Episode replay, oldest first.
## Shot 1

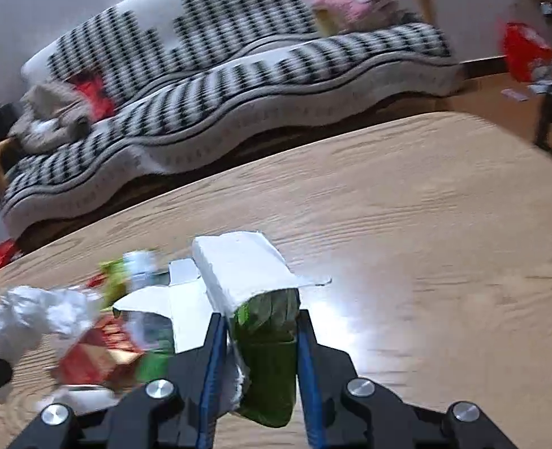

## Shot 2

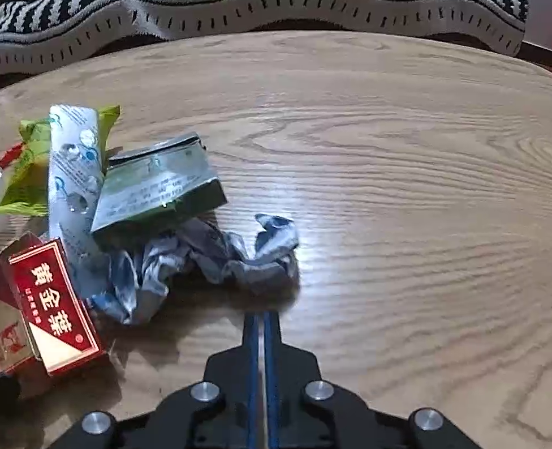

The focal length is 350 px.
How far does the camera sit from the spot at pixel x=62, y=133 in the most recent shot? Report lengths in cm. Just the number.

15.4

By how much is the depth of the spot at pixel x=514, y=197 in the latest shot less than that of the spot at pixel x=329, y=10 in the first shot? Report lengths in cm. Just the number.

93.7

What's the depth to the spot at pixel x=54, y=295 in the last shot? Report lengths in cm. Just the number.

11.8

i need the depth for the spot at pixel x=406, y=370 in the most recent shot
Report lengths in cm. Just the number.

12.8

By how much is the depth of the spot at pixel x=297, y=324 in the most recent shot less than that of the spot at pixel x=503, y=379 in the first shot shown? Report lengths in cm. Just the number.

5.7

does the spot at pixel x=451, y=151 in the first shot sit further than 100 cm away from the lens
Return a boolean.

False

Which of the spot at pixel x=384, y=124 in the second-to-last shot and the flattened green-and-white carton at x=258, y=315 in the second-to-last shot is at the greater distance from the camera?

spot at pixel x=384, y=124 in the second-to-last shot

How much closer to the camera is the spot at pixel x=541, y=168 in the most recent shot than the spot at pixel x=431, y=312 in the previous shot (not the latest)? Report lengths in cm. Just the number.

6.6

